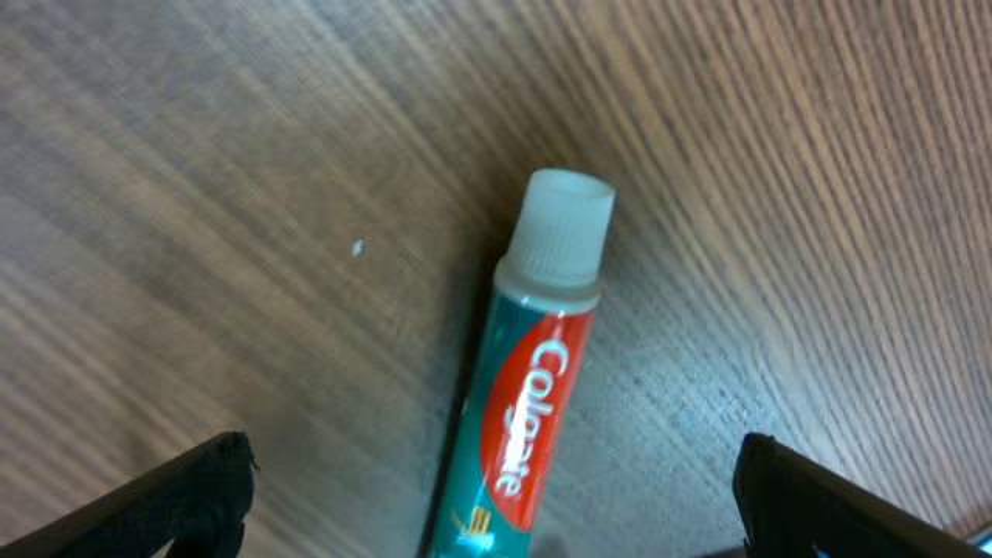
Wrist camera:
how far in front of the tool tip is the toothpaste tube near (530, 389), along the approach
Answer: 1.2 cm
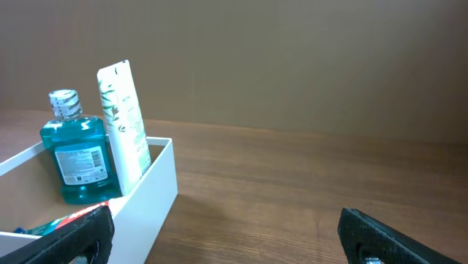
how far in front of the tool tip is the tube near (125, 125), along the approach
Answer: 18.7 cm
